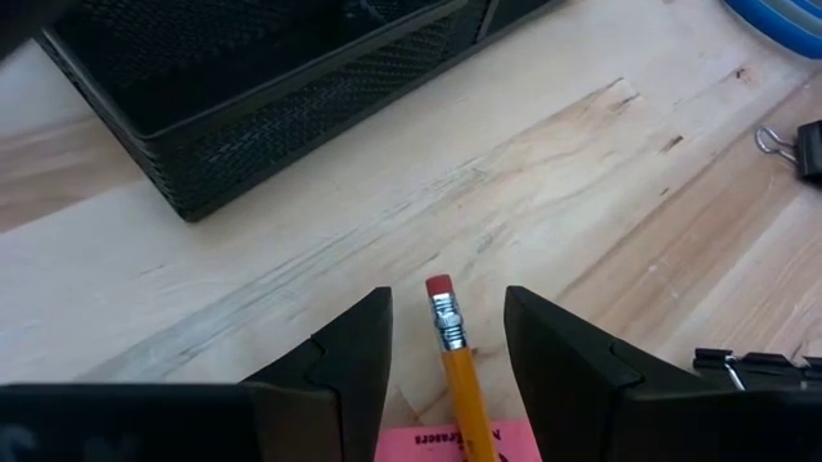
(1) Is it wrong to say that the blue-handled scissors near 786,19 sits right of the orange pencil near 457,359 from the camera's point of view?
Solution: no
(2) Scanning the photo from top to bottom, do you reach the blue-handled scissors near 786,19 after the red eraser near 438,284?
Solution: no
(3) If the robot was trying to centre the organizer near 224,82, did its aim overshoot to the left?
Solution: no
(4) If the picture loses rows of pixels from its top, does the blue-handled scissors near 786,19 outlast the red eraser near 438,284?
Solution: no
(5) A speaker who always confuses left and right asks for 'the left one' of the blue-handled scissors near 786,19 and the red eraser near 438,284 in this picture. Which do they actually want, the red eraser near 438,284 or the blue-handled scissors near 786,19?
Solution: the blue-handled scissors
